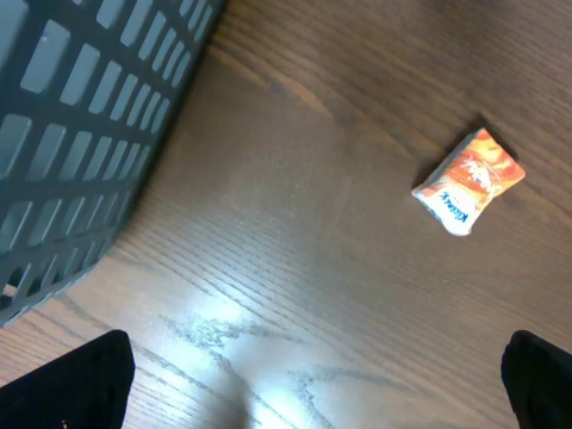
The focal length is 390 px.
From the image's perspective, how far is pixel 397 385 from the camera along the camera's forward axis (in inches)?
13.24

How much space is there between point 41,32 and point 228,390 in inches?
12.04

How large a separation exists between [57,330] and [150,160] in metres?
0.179

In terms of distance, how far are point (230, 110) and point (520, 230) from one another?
27.1cm

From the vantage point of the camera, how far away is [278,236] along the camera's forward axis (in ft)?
1.106

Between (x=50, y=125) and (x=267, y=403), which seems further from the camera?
(x=267, y=403)

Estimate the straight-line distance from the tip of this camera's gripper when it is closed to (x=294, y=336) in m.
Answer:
0.257

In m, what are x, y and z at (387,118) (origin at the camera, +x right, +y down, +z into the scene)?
(0.087, -0.082, 0.324)

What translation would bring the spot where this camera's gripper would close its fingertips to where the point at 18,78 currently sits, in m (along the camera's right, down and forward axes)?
(-0.097, -0.081, 0.043)

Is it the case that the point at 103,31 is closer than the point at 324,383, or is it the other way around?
the point at 103,31

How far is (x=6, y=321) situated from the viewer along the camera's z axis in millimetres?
215

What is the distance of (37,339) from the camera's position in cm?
35.9

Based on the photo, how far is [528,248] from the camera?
1.052 feet

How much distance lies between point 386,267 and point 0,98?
0.921ft

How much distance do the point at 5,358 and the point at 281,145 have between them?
0.312 meters

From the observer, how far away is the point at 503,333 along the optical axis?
0.326 m

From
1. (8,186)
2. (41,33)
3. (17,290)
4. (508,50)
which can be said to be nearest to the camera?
(41,33)

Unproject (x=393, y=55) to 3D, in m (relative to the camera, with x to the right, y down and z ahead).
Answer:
(0.092, -0.135, 0.321)

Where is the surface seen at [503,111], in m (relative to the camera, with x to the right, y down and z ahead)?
(0.186, -0.088, 0.317)

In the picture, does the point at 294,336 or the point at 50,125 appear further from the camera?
the point at 294,336

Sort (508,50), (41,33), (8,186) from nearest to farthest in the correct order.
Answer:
(41,33) → (8,186) → (508,50)

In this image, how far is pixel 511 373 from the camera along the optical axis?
87 millimetres

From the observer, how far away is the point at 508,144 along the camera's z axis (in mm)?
318

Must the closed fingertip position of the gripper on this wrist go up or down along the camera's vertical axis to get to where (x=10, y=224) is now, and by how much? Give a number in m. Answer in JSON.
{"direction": "up", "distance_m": 0.030}

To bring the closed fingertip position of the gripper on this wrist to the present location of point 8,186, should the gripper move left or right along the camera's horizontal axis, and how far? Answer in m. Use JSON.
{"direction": "left", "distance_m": 0.115}

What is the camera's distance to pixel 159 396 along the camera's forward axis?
1.162 feet

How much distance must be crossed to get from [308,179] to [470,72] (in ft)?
0.544
